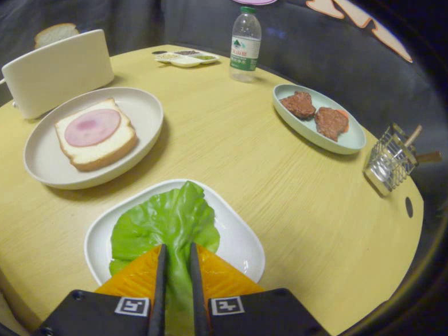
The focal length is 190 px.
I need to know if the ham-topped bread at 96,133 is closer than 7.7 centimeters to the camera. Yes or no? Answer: no
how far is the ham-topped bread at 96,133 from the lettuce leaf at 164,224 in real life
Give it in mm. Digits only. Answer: 156
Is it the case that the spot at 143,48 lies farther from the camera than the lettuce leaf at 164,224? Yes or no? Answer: yes
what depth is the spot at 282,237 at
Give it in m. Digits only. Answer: 0.181
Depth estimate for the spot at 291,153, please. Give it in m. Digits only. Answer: 0.263
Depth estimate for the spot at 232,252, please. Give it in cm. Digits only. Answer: 15.9
